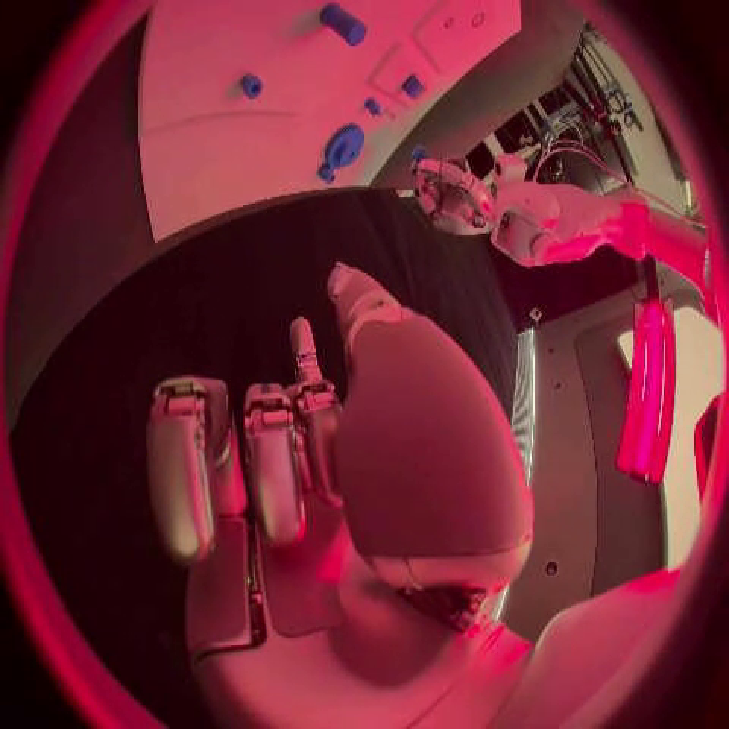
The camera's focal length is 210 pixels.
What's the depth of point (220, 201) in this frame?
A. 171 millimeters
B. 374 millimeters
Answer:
A. 171 millimeters
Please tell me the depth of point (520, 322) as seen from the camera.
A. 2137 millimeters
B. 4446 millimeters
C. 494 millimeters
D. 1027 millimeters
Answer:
A. 2137 millimeters
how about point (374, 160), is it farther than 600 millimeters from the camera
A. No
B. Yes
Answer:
A. No
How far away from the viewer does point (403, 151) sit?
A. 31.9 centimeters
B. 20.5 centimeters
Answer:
A. 31.9 centimeters
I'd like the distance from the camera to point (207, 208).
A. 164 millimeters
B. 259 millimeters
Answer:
A. 164 millimeters
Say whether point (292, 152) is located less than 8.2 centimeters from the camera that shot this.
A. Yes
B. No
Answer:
B. No
